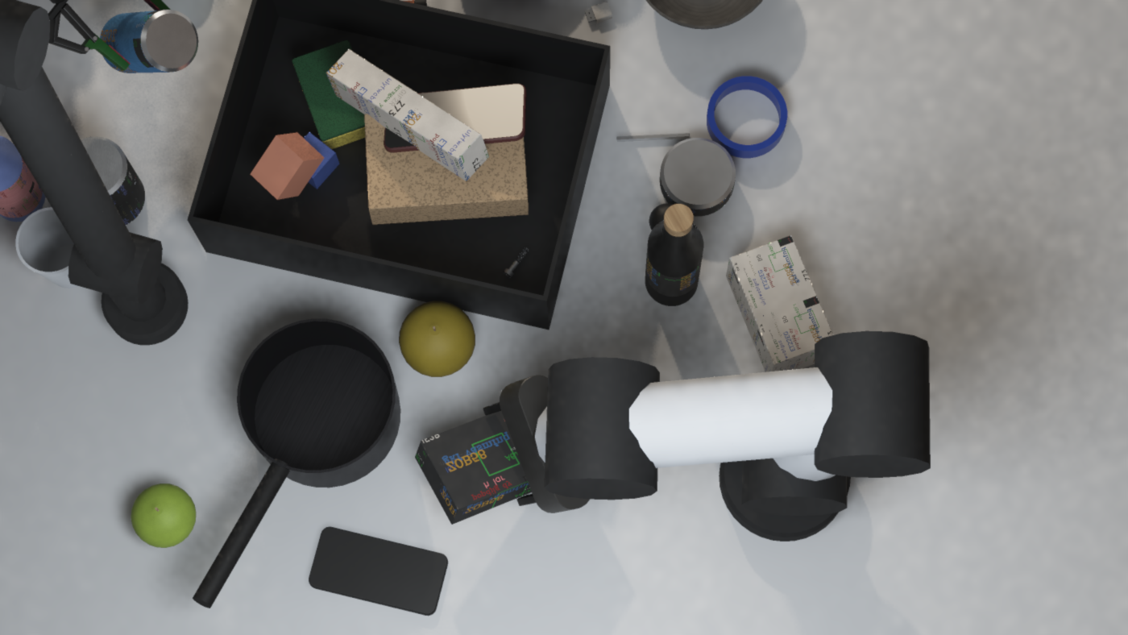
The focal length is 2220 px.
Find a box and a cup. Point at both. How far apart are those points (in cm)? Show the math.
Box: pixel (778, 305), depth ≈ 241.3 cm
Cup: pixel (45, 246), depth ≈ 249.1 cm
Offset in the image plane ≈ 81.8 cm
Depth offset = 249.1 - 241.3 = 7.8 cm
Total distance = √(offset in the image plane² + depth offset²) = √(81.8² + 7.8²) = 82.2 cm
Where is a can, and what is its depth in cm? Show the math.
Location: (151, 40)
Edges: (148, 12), (150, 72)
Size in the image = √((150 - 148)² + (72 - 12)²) = 60 px
True size ≈ 6.4 cm
Depth = focal length × true size / size in the image = 2220 × 6.4 / 60 = 236.8 cm
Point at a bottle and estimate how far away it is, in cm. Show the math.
Location: (673, 257)
Edges: (647, 252), (701, 258)
Size in the image = √((701 - 647)² + (258 - 252)²) = 54 px
True size ≈ 5.7 cm
Depth = focal length × true size / size in the image = 2220 × 5.7 / 54 = 234.3 cm
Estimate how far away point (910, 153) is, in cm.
253.3
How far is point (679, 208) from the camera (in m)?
2.28
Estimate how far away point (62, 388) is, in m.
2.48
